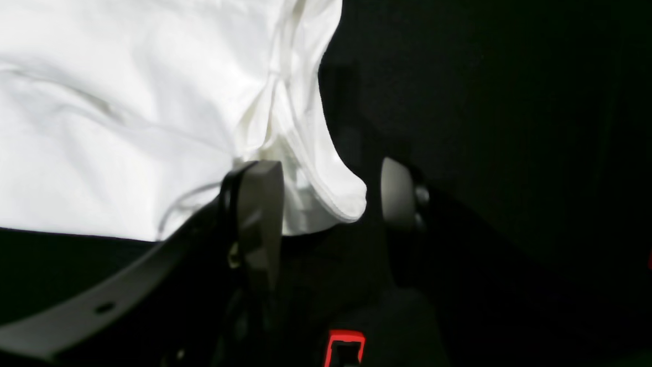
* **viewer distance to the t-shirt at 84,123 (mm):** 170
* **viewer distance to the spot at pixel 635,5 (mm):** 285
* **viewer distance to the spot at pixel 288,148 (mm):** 166
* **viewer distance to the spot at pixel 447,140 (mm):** 244
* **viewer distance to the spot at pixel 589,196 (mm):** 287
